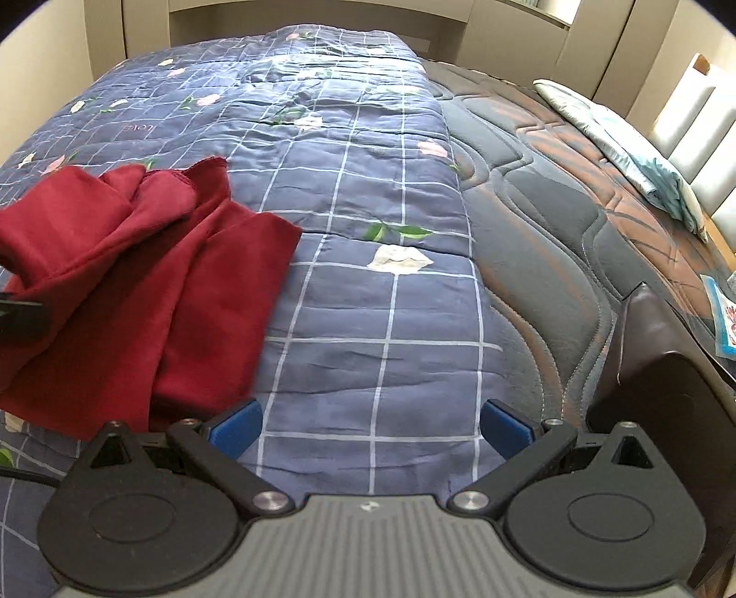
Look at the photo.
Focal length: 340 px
distance from camera to the garment at (152, 276)?
approximately 19.0 cm
Find the distance between the dark quilted mattress at (552, 230) and the camera.
approximately 41.5 cm
Point (256, 53) further away than point (430, 283)? Yes or no?
yes
I'd like the distance from the camera to point (365, 34).
approximately 73.7 cm
Camera-to-point (417, 248) range?
approximately 29.7 cm
Point (451, 294) nearer to the lens than point (474, 125)? Yes or no?
yes
Point (158, 227) is how far from the camera?
approximately 19.9 cm
how far apart the garment at (152, 276) and the dark quilted mattress at (552, 230)
approximately 46.5 cm
